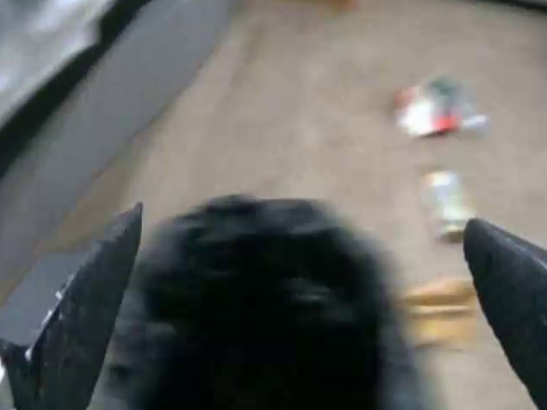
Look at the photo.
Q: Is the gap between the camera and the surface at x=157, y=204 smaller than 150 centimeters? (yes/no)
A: yes
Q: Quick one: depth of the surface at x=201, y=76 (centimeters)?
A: Approximately 114.5 centimeters.
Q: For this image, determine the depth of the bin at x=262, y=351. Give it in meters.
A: I'd say 0.459 meters.
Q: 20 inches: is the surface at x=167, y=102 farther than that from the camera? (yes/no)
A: yes
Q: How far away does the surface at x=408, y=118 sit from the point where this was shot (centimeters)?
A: Its depth is about 110.1 centimeters.
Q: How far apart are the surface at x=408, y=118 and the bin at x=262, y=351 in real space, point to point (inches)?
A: Best guess: 31.2 inches.
